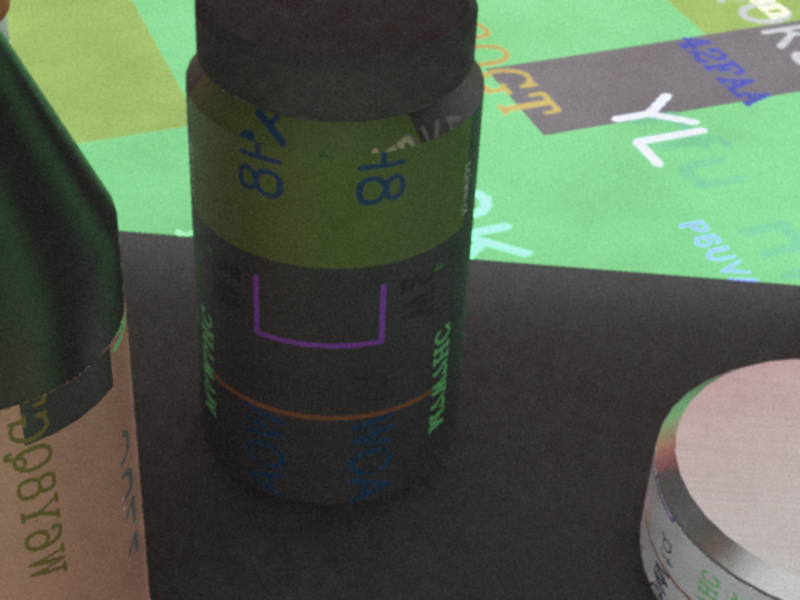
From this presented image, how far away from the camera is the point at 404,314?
0.347 meters

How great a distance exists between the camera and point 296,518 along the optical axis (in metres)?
0.380

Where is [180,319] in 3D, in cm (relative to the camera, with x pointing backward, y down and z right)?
(-44.1, 0.6, -6.2)

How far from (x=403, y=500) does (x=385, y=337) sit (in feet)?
0.185

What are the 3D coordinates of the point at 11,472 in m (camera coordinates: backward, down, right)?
(-0.259, 0.029, -0.065)

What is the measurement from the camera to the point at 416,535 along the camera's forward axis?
1.237 feet

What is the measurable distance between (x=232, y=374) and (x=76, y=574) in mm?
90

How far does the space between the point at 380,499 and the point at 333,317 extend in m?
0.065

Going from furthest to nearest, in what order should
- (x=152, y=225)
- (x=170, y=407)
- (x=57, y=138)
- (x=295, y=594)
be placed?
(x=152, y=225), (x=170, y=407), (x=295, y=594), (x=57, y=138)

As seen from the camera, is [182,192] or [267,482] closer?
[267,482]

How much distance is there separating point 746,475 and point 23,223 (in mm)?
180

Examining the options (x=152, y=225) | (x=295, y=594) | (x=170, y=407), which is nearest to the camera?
(x=295, y=594)

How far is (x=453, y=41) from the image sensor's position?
319 millimetres

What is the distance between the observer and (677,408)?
369 mm

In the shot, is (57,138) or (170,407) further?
(170,407)

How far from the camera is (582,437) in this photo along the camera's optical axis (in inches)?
16.06

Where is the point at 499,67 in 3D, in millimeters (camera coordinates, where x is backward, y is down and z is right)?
(-603, -90, 39)

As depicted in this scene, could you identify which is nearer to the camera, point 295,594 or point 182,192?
point 295,594

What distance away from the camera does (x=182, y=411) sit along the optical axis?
0.410 metres

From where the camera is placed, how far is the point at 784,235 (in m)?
0.518

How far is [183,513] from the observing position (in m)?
0.380

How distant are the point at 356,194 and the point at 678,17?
0.357 m

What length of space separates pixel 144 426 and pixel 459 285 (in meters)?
0.099
